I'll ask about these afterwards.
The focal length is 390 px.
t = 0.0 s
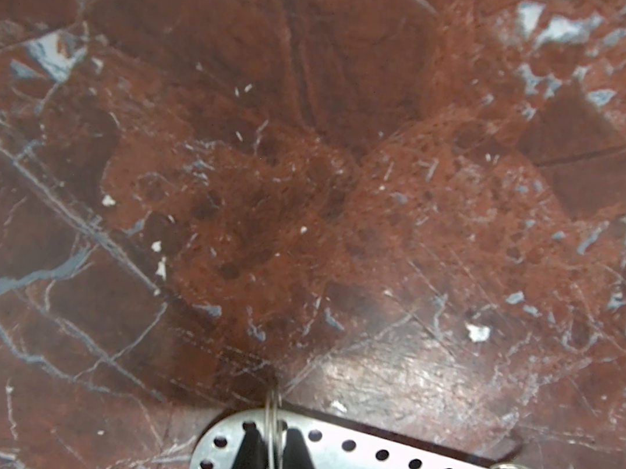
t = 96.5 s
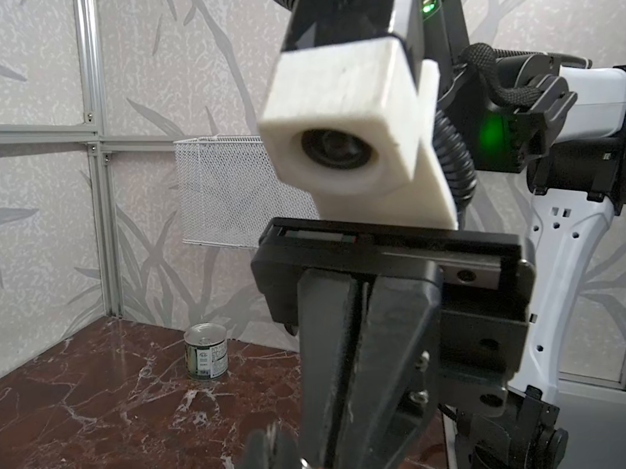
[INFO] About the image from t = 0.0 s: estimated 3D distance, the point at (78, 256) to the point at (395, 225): 81mm
